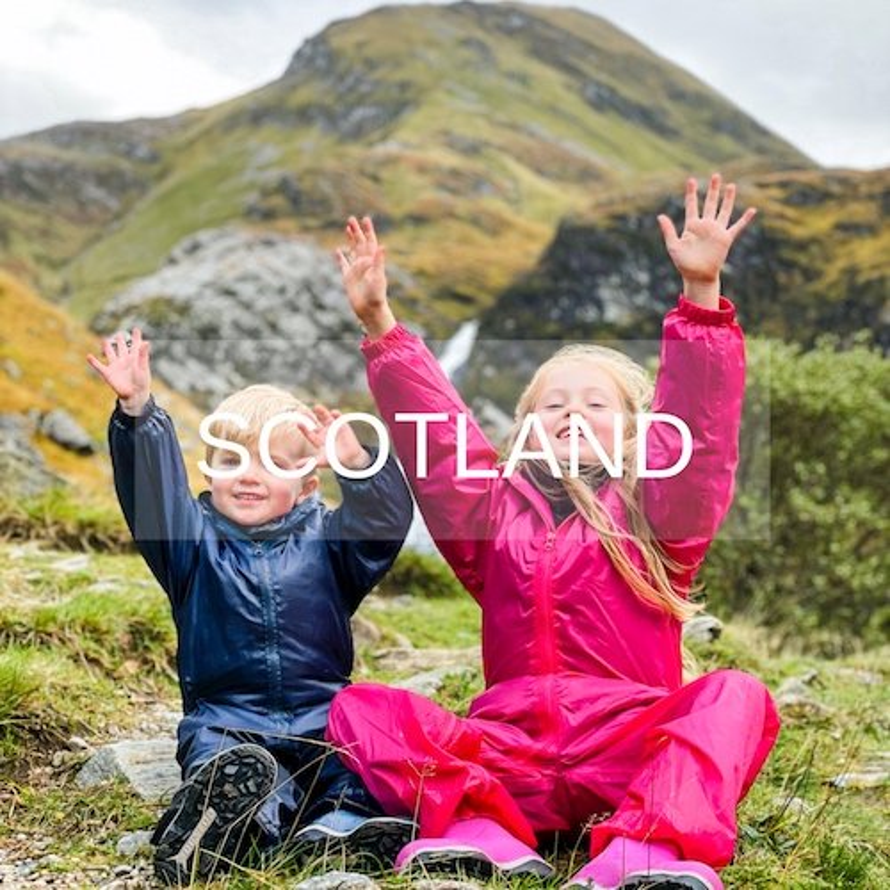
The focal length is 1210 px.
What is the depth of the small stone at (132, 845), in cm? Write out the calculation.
Opposite edges: (116, 844), (150, 844)
Physical span: about 11.6 cm
Span in pixels = 150 - 116 = 34 px
Distance from the camera = focal length * physical span / span in pixels = 1210 * 11.6 / 34 = 412.8 cm
